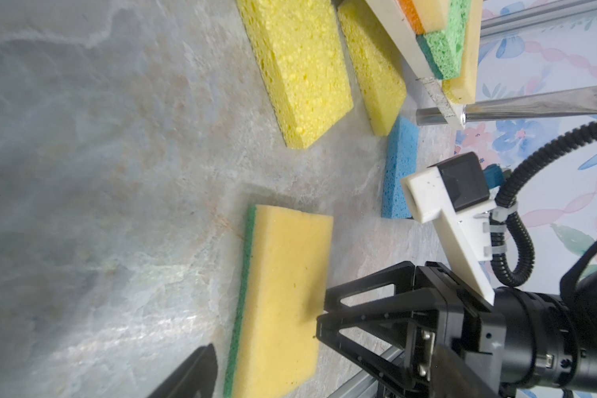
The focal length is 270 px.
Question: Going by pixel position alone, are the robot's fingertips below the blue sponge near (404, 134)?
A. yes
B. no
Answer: A

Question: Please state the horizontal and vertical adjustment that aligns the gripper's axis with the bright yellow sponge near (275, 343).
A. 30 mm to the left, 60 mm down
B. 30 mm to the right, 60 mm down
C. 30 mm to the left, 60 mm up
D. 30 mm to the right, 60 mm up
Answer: A

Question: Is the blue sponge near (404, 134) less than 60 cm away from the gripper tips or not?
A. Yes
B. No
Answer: A

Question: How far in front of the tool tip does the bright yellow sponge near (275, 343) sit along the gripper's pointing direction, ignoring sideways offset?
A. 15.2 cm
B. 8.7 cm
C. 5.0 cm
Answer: C

